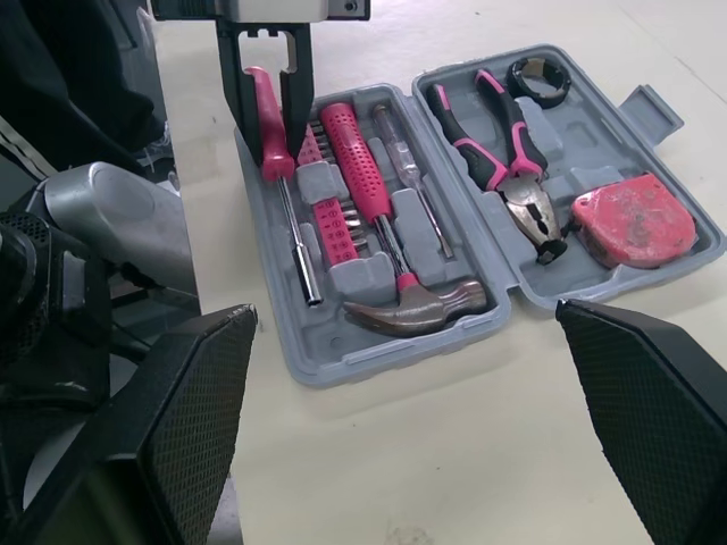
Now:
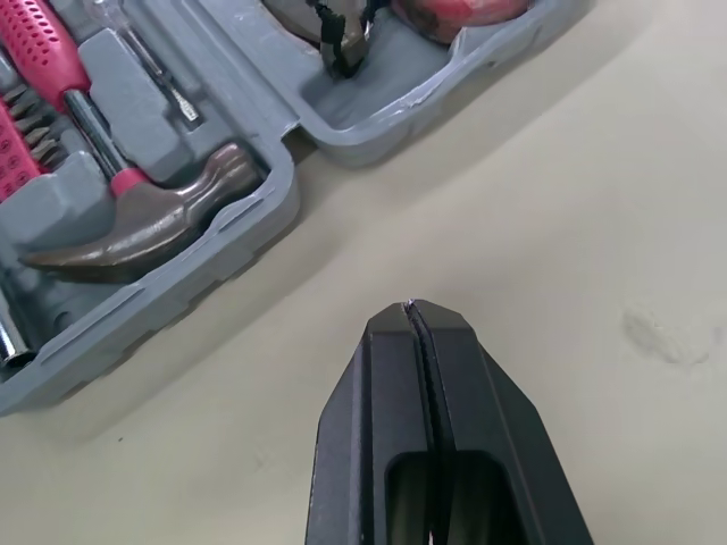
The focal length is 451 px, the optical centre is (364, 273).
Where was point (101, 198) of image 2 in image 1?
[392, 284]
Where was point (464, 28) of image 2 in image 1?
[621, 264]
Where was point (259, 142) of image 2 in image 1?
[493, 287]
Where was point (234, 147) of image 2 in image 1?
[477, 283]
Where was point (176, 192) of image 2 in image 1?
[438, 296]
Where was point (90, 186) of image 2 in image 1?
[388, 275]
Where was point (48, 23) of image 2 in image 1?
[376, 172]
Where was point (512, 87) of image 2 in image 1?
[637, 303]
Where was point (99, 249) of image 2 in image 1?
[391, 313]
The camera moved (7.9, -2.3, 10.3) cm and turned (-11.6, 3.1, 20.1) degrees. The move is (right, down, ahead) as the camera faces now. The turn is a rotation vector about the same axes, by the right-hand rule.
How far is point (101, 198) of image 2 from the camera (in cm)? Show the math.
Match in image 1: (392, 284)
Lens distortion: small
Corrected for the turn = (392, 284) rotated by (11.6, -3.1, -20.1) degrees = (354, 188)
Parallax in x = 354 - 101 = 253 px
Pixels from centre = 354 - 364 = -10 px
Depth = (focal length * move right - pixels from centre * move ahead) / parallax = (451 * 7.9 - (-10) * 10.3) / 253 = (3562.9 - (-103)) / 253 = 3665.9 / 253 = 14.5 cm
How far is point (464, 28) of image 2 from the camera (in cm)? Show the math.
Match in image 1: (621, 264)
Lens distortion: small
Corrected for the turn = (621, 264) rotated by (11.6, -3.1, -20.1) degrees = (566, 88)
Parallax in x = 566 - 464 = 102 px
Pixels from centre = 566 - 364 = 202 px
Depth = (focal length * move right - pixels from centre * move ahead) / parallax = (451 * 7.9 - 202 * 10.3) / 102 = (3562.9 - 2080.6) / 102 = 1482.3 / 102 = 14.5 cm
